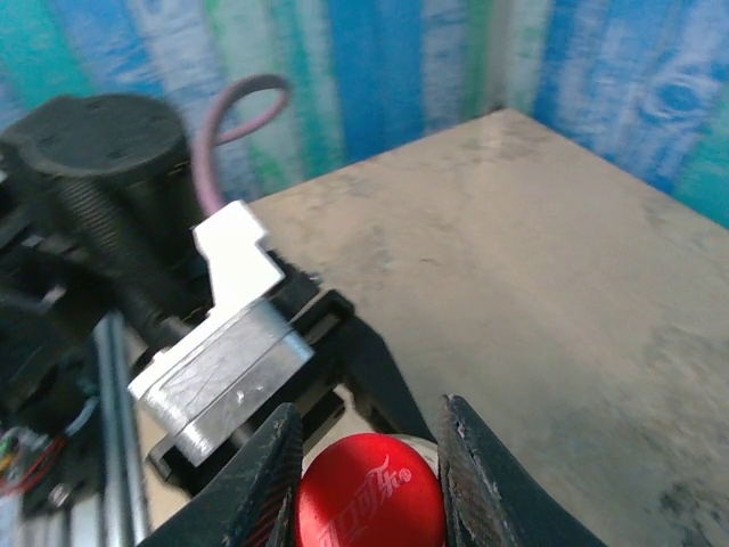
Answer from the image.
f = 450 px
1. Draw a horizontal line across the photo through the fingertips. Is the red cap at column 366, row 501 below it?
yes
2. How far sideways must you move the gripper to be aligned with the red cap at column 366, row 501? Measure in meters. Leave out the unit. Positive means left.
+0.001
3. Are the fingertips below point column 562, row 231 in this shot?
yes
